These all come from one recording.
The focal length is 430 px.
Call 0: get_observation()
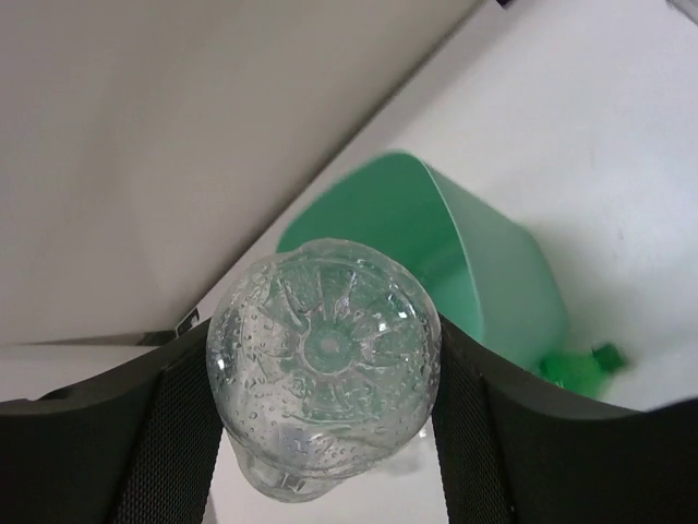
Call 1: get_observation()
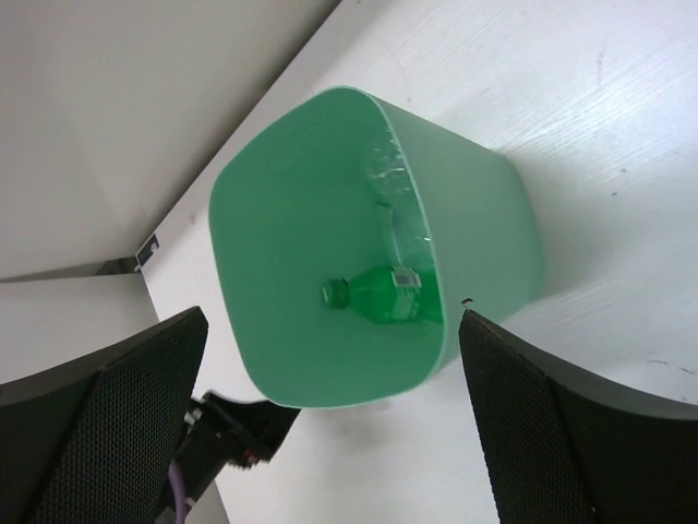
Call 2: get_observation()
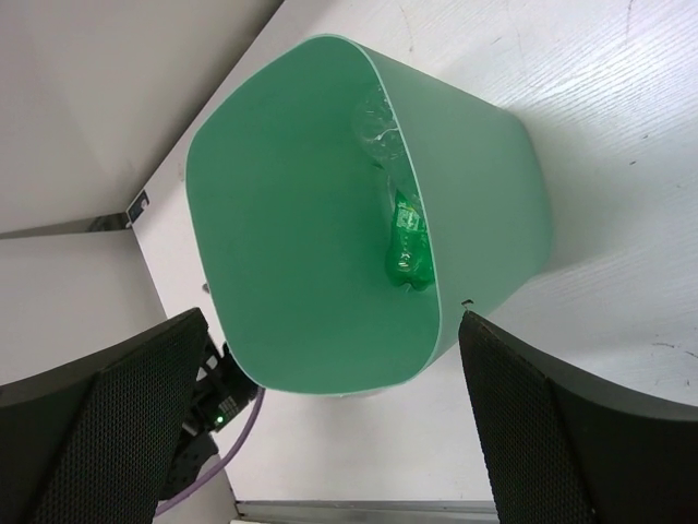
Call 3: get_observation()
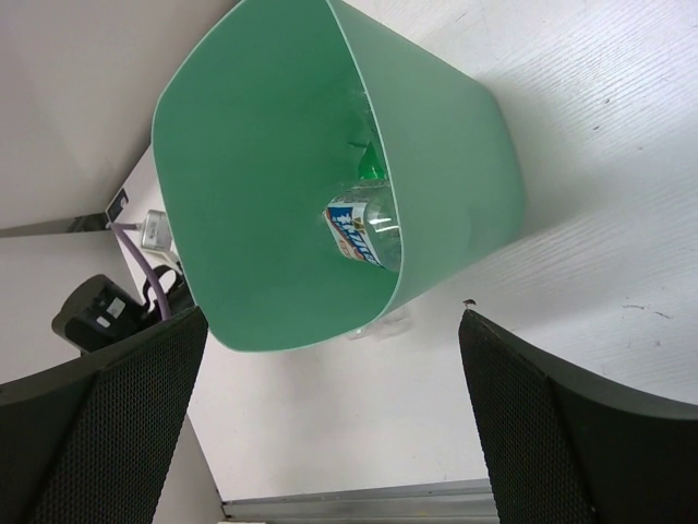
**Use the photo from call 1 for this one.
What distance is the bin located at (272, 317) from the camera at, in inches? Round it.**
The camera is 15 inches from the bin located at (272, 317).

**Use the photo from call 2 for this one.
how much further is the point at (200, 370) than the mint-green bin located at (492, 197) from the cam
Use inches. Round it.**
The point at (200, 370) is 6 inches farther back.

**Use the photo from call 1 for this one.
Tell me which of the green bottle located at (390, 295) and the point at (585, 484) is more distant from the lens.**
The green bottle located at (390, 295) is deeper.

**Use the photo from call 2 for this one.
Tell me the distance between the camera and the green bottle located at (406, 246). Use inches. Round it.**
Maybe 18 inches.

